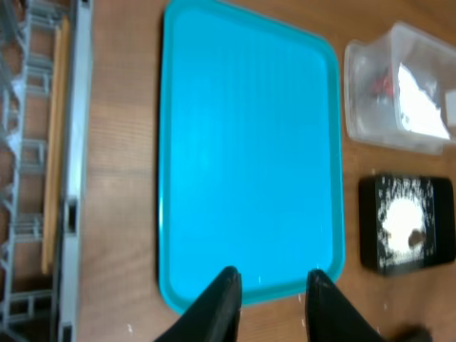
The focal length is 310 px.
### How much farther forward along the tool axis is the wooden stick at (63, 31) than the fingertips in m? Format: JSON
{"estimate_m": 0.262}

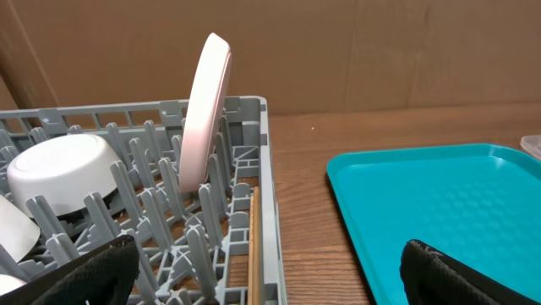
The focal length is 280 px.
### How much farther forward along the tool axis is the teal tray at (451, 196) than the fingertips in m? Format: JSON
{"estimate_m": 0.223}

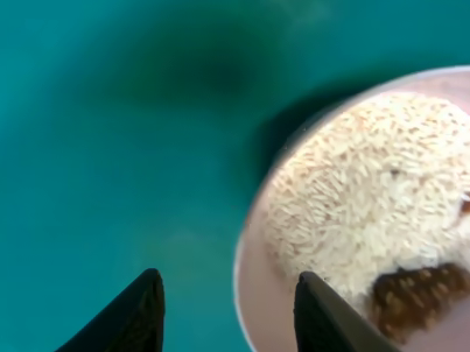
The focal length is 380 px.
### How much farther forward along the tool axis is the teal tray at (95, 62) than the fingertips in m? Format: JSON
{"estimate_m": 0.072}

